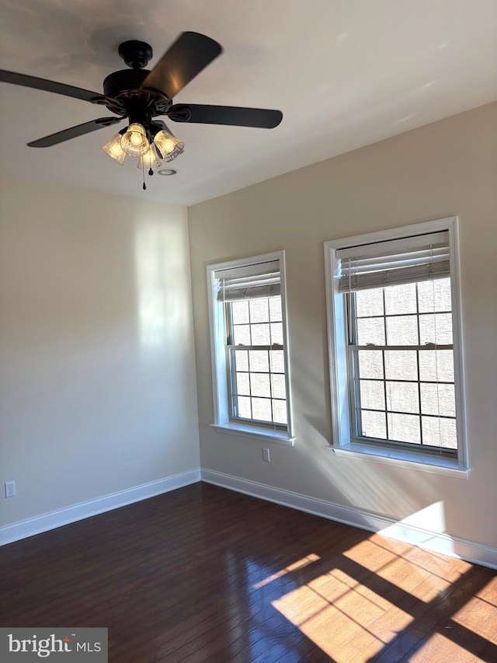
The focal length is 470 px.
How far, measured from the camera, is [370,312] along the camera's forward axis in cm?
350

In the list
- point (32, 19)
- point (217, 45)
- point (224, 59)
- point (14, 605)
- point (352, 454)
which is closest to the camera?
point (217, 45)

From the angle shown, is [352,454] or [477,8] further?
[352,454]

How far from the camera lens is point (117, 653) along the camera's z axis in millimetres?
2252

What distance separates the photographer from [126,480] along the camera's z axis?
4238 millimetres

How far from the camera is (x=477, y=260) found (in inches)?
112

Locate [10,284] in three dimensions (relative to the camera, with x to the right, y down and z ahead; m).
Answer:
(-1.82, -0.36, 3.62)

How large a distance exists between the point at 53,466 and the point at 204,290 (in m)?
2.06

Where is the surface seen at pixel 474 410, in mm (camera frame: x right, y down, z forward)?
(1372, 480, 2875)

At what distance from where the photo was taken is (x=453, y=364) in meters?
3.04

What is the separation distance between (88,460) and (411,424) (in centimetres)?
261

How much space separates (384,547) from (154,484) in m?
2.18

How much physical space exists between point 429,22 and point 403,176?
4.02 feet

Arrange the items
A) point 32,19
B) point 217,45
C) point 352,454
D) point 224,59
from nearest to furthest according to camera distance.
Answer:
point 217,45, point 32,19, point 224,59, point 352,454

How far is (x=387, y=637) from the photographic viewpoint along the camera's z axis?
7.42ft

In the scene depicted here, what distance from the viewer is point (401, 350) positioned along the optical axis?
10.9 feet

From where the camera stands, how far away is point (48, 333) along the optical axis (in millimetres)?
3791

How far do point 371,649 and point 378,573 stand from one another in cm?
68

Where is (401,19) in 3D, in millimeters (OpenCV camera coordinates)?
(640, -1299, 1979)

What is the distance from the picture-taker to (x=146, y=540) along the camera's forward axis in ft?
11.4

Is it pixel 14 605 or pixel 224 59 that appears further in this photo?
pixel 14 605

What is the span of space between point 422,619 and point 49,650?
1.84 m

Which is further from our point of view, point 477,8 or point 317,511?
point 317,511
